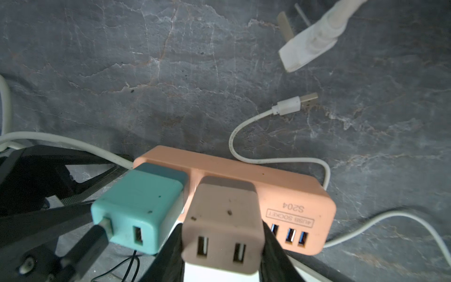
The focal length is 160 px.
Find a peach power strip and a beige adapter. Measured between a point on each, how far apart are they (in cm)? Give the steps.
Peach power strip: at (298, 208), depth ≈ 11.0 cm
Beige adapter: at (223, 235), depth ≈ 7.3 cm
Difference in the image plane ≈ 5.3 cm
Depth difference = 11.0 - 7.3 = 3.7 cm
Total distance = √(difference in the image plane² + depth difference²) = √(5.3² + 3.7²) = 6.5 cm
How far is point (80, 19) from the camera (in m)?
0.158
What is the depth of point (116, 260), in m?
0.220
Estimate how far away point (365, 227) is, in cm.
14.2
